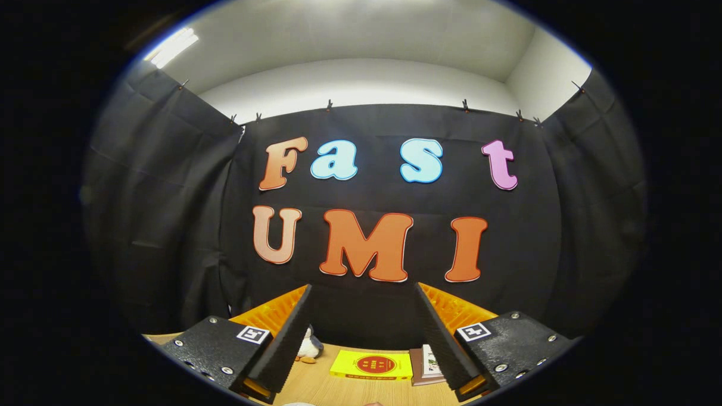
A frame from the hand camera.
Question: How far does the small penguin toy @ (308,348) sit from point (260,176) (centimetres)? A rough figure will do. Tell me briefly.
Answer: About 96 cm apart.

Question: Point (293,236) is how far from the camera (centimetres)? A rough figure will do. Answer in a sentence.
Answer: I'd say 82 cm.

Question: Can you measure point (220,175) to point (461,275) (centimetres)? A rough figure will do. Tell me briefly.
Answer: Roughly 142 cm.

Question: Guess how far the small penguin toy @ (308,348) is from the lens. [centimetres] A rough figure will do. Tell me briefly.
Answer: Somewhere near 44 cm.

Question: I want to know how far point (469,145) is from the camera. [centimetres] A rough figure will do. Answer in a sentence.
Answer: It's 72 cm away.

